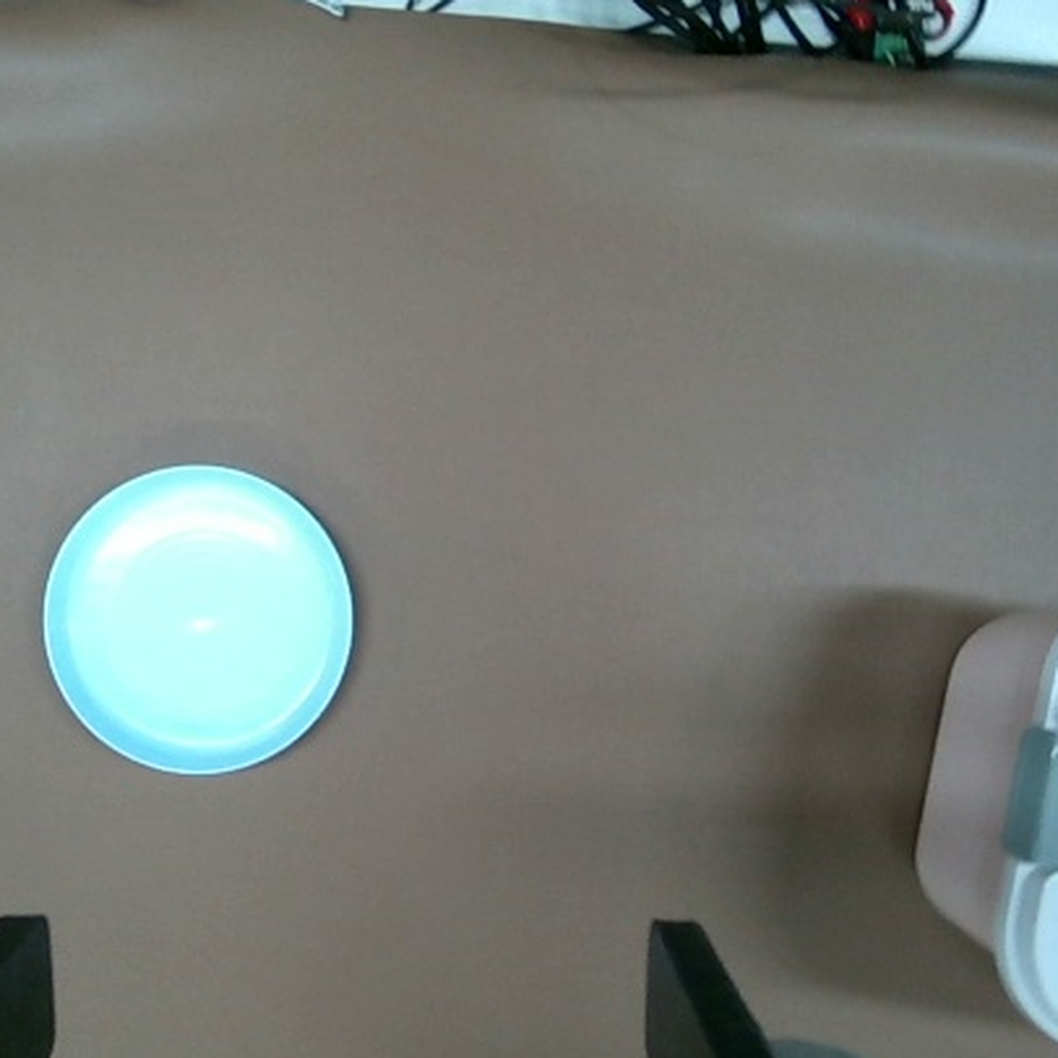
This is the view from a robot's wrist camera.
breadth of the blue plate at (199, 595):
18.5 cm
